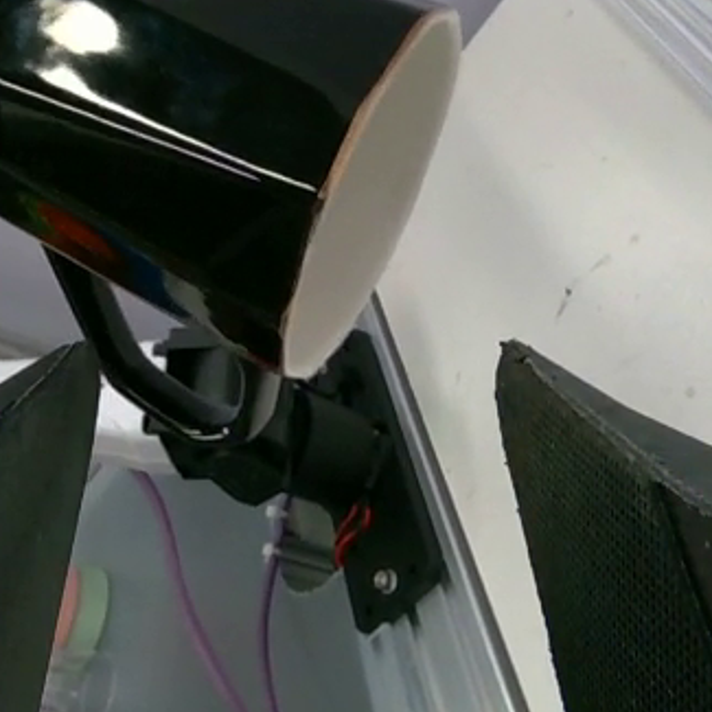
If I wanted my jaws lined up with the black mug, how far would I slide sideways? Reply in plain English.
Should be 1.5 centimeters to the left.
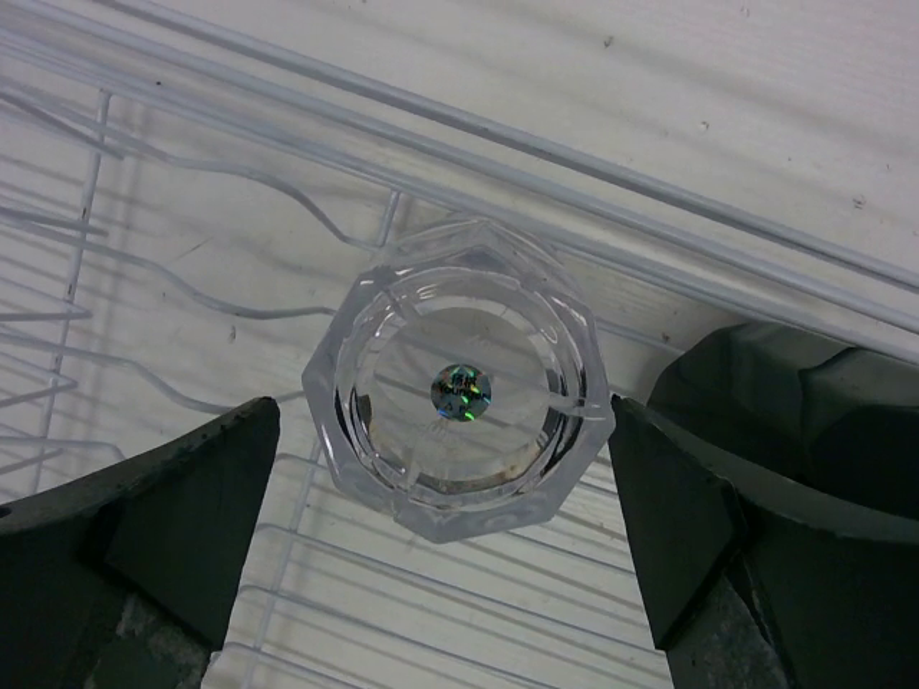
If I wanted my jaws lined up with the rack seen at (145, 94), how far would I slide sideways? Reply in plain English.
Should be 11.5 centimeters to the left.
